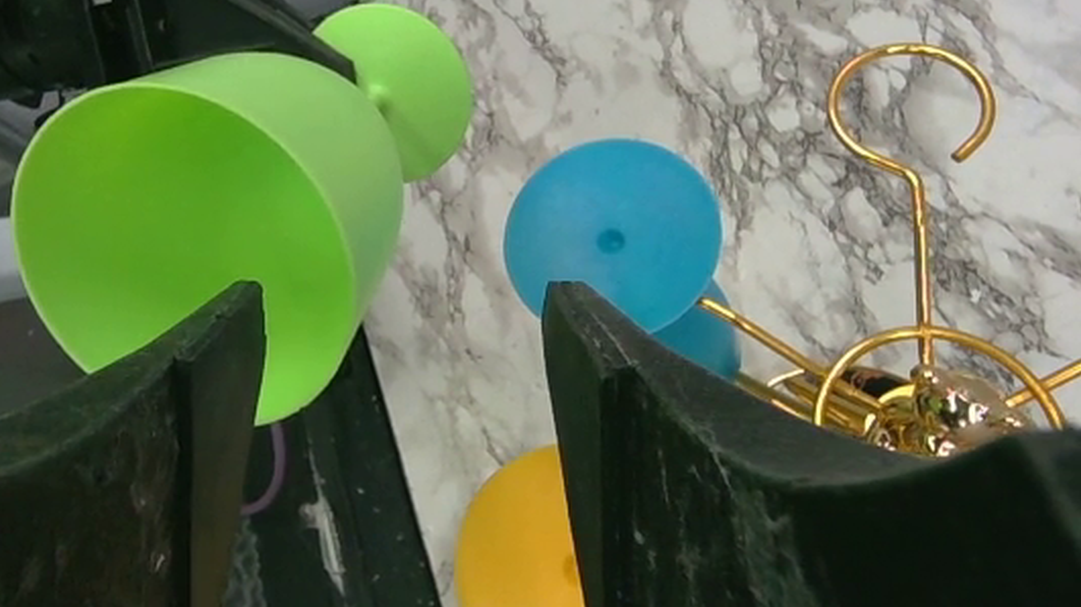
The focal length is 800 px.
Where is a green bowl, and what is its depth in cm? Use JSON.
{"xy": [194, 212], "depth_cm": 21.2}
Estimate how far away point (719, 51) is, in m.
0.628
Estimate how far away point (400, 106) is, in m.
0.315
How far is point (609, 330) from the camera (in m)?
0.114
